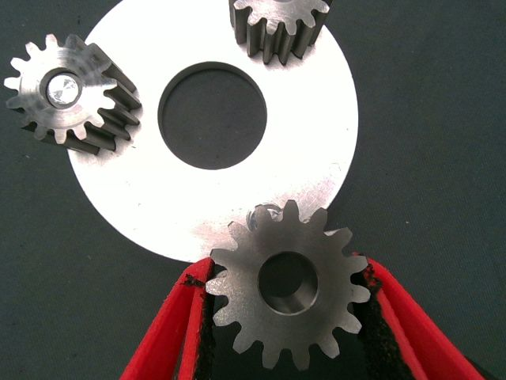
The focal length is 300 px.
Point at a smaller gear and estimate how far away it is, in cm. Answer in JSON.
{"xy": [76, 99], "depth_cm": 11.6}
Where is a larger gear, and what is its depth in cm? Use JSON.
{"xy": [294, 321], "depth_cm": 7.5}
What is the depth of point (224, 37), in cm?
14.4
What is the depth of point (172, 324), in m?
0.071
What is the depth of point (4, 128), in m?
0.148
